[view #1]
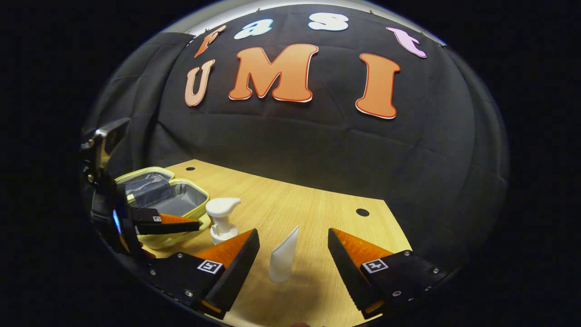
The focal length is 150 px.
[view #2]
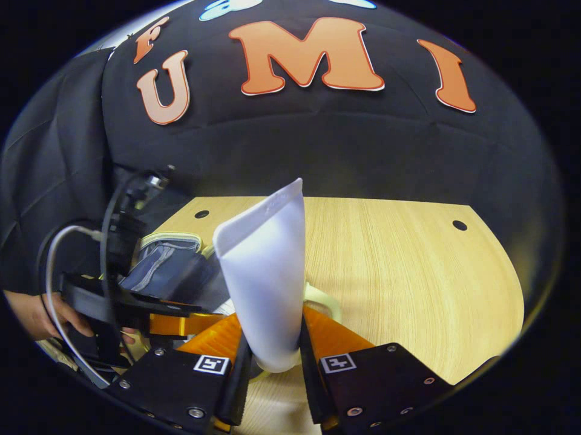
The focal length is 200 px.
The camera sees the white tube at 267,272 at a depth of 7 centimeters.
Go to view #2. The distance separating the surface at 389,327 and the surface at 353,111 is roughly 52 centimeters.
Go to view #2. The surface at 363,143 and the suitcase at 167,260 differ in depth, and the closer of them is the suitcase at 167,260.
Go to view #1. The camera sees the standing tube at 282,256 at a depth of 17 centimeters.
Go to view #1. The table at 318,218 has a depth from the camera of 41 centimeters.
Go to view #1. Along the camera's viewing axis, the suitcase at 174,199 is 36 centimeters out.
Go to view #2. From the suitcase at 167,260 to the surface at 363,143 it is 59 centimeters.
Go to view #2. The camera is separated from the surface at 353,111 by 39 centimeters.
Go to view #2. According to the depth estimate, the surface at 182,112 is 45 centimeters from the camera.
